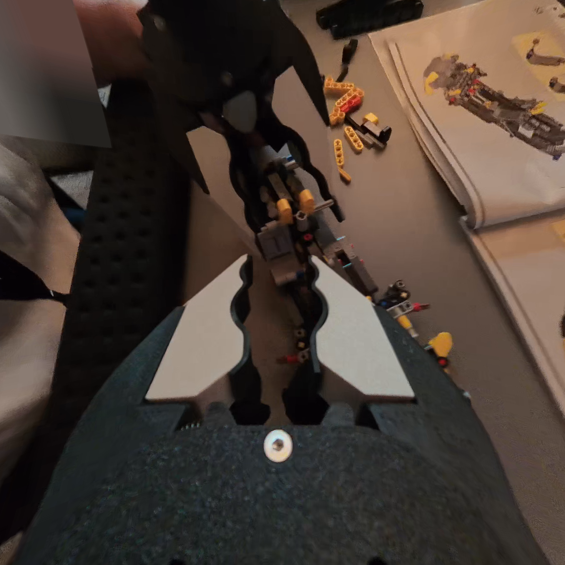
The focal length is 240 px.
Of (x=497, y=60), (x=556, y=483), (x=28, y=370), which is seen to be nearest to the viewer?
(x=556, y=483)

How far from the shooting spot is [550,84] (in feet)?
0.734

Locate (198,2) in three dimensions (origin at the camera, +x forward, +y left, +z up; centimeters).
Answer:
(12.9, 4.6, 15.3)

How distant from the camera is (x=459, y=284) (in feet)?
0.618

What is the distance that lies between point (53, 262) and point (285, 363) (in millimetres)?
258

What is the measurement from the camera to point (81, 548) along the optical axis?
0.038m

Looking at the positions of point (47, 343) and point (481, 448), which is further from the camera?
point (47, 343)

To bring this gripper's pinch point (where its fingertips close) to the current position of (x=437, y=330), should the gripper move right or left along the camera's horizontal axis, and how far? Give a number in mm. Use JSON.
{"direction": "right", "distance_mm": 119}

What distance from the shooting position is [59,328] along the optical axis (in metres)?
0.223

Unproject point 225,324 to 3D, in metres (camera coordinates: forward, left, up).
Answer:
(0.085, 0.020, -0.015)

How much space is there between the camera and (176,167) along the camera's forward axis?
0.236 metres

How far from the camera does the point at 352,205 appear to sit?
22.0cm

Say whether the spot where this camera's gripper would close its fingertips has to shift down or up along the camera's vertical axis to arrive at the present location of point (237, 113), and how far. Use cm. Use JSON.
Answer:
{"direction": "up", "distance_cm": 10.7}

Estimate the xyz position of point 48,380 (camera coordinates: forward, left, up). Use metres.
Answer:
(0.204, 0.201, -0.085)

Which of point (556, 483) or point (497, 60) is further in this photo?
point (497, 60)

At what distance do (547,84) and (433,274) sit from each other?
0.224 meters

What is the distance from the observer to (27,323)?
0.209 m

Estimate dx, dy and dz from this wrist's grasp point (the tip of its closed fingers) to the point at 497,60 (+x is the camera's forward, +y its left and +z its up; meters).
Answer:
(0.090, -0.221, 0.212)

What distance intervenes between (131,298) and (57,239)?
0.477ft

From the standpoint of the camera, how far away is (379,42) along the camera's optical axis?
0.272 metres

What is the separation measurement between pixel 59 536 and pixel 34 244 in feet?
0.950

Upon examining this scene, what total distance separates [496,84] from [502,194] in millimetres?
139

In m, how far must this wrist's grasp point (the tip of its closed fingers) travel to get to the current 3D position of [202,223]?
0.121

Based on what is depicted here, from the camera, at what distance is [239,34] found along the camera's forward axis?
13.5cm

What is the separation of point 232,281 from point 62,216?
29.5 centimetres

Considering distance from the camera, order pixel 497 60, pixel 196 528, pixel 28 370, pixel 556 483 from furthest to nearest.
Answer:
pixel 497 60 > pixel 28 370 > pixel 556 483 > pixel 196 528

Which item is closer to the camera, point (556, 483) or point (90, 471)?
point (90, 471)
